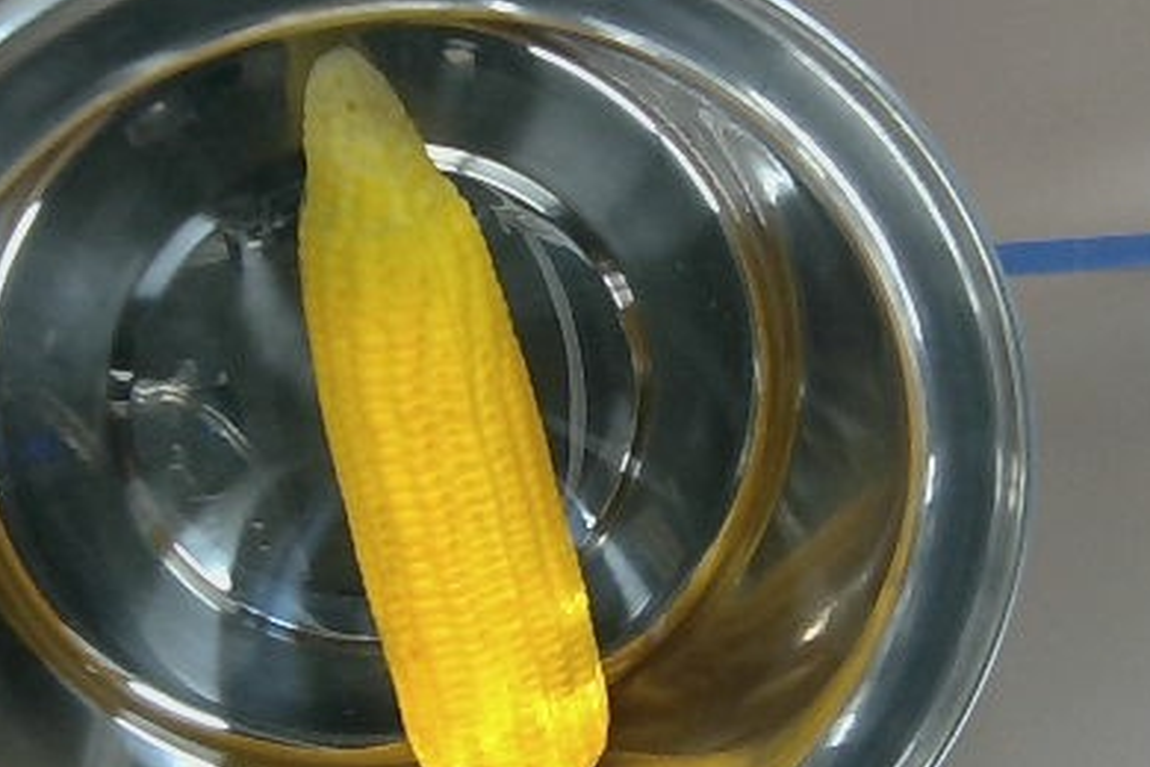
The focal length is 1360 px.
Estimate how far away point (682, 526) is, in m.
0.350
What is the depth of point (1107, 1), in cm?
38.2
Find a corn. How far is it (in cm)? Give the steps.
Pixel: (429, 408)
Edge pixels: (334, 461), (534, 408)
Apparent size = sqrt((534 - 334)**2 + (461 - 408)**2) = 207 px
True size ~ 4.5 cm
Depth = focal length * true size / apparent size = 1360 * 4.5 / 207 = 29.6 cm
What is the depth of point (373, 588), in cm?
30.8
